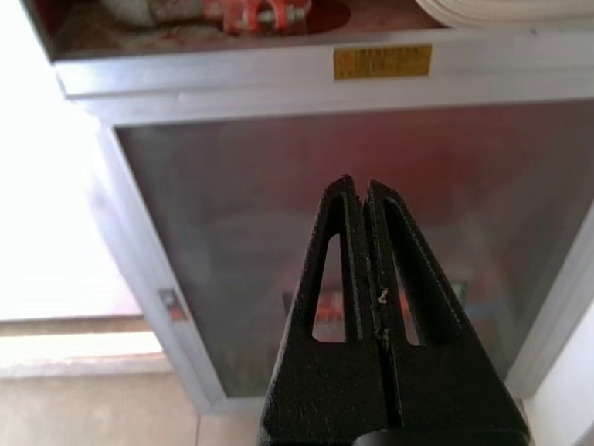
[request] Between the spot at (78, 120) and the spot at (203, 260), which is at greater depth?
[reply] spot at (203, 260)
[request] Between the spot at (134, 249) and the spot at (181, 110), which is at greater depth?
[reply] spot at (134, 249)
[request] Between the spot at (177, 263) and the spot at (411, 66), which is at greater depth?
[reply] spot at (177, 263)
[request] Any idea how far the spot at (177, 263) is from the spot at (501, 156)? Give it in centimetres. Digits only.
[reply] 43.7
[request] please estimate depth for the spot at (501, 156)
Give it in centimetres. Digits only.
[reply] 55.0
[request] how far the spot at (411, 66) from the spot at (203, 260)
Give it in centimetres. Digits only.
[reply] 37.8
